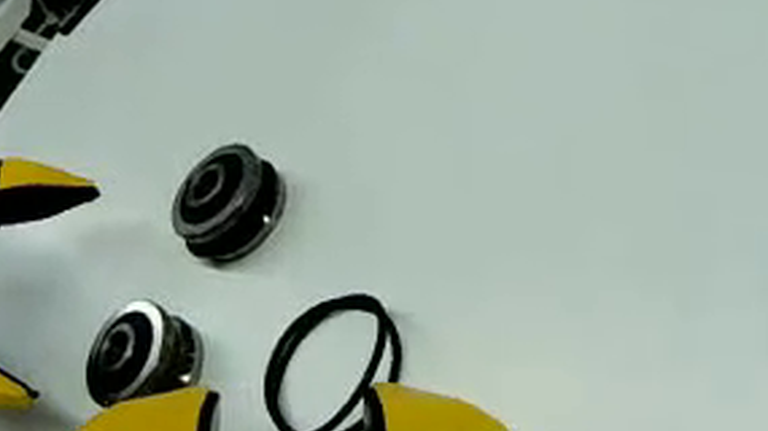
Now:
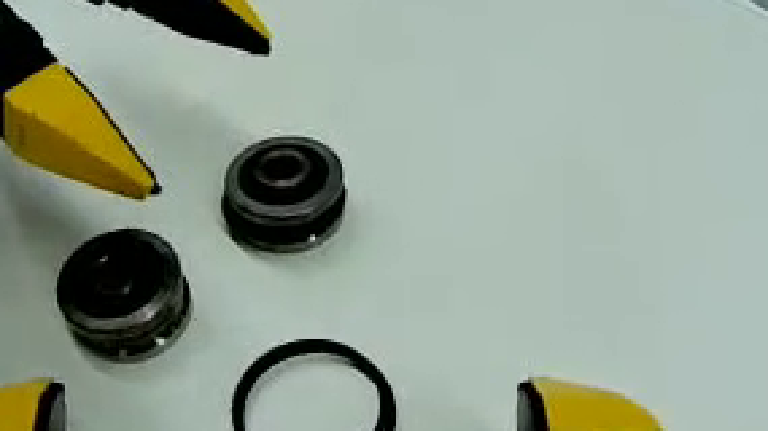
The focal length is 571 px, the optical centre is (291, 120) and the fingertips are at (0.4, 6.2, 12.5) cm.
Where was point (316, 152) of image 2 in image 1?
[227, 154]
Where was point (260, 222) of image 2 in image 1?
[210, 238]
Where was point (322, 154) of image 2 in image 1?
[232, 153]
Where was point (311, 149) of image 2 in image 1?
[222, 155]
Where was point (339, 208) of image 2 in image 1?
[271, 186]
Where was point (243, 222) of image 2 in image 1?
[201, 246]
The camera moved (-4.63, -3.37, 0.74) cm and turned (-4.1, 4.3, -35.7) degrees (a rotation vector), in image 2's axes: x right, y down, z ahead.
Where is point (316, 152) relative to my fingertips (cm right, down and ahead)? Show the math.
Same point in image 1: (227, 154)
Lens distortion: small
Without the rotation = (227, 154) rotated by (4.1, -4.3, 35.7) degrees = (190, 59)
Shift in x = 190 - 316 = -126 px
Pixels from centre = 190 - 291 = -101 px
Depth = (focal length · move right - pixels from centre · move ahead) / shift = (571 · (-4.63) - (-101) · 0.74) / (-126) = (-2643.73 - (-74.74)) / (-126) = -2568.99 / (-126) = 20.4 cm
Right of the camera = (x - centre x) · depth / focal length = (316 - 291) · 20.4 / 571 = 0.9 cm
Down from the camera = (y - centre y) · depth / focal length = (152 - 120) · 20.4 / 571 = 1.1 cm
Offset = (right, down, depth) - fingertips = (0.9, 1.1, 20.4) - (0.4, 6.2, 12.5) = (0.5, -5.1, 7.9) cm
Is that point where the fingertips would close? no
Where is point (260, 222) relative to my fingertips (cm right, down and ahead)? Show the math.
Same point in image 1: (210, 238)
Lens distortion: small
Without the rotation = (210, 238) rotated by (4.1, -4.3, 35.7) degrees = (127, 117)
Shift in x = 127 - 260 = -133 px
Pixels from centre = 127 - 291 = -164 px
Depth = (focal length · move right - pixels from centre · move ahead) / shift = (571 · (-4.63) - (-164) · 0.74) / (-133) = (-2643.73 - (-121.36)) / (-133) = -2522.37 / (-133) = 19.0 cm
Right of the camera = (x - centre x) · depth / focal length = (260 - 291) · 19.0 / 571 = -1.0 cm
Down from the camera = (y - centre y) · depth / focal length = (222 - 120) · 19.0 / 571 = 3.4 cm
Offset = (right, down, depth) - fingertips = (-1.0, 3.4, 19.0) - (0.4, 6.2, 12.5) = (-1.4, -2.8, 6.5) cm
Is that point where the fingertips would close? no
